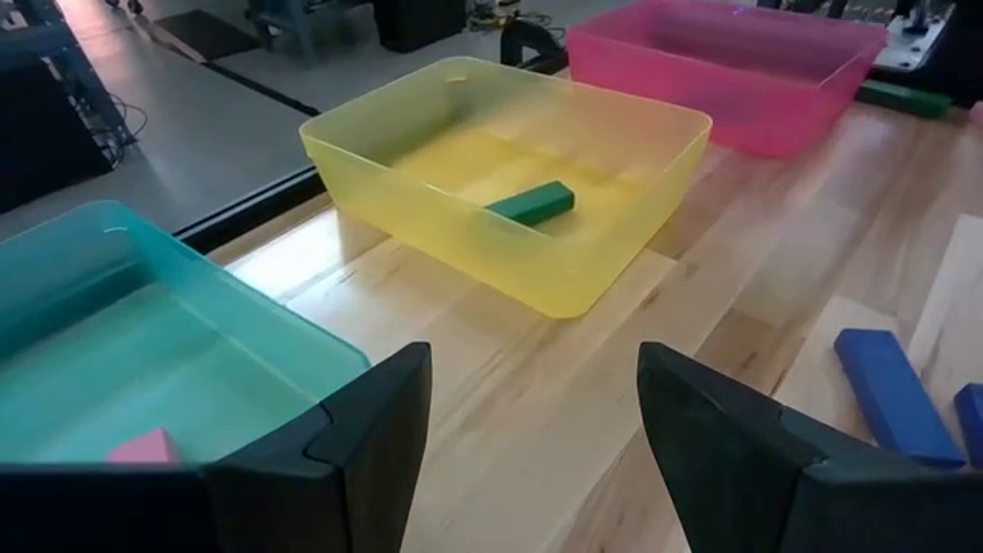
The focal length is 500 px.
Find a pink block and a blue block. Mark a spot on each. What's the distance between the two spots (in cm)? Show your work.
Pink block: at (151, 447), depth: about 23.5 cm
Blue block: at (902, 417), depth: about 22.7 cm
Gap in the image plane: about 35.2 cm
Depth gap = 23.5 - 22.7 = 0.8 cm
Total distance = sqrt(gap in the image plane^2 + depth gap^2) = sqrt(35.2^2 + 0.8^2) = 35.2 cm
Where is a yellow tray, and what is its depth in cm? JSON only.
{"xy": [479, 129], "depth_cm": 48.6}
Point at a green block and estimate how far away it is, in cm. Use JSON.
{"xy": [533, 206], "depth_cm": 36.6}
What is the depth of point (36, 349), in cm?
31.0
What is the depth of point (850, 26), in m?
0.477
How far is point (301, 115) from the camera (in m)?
2.801
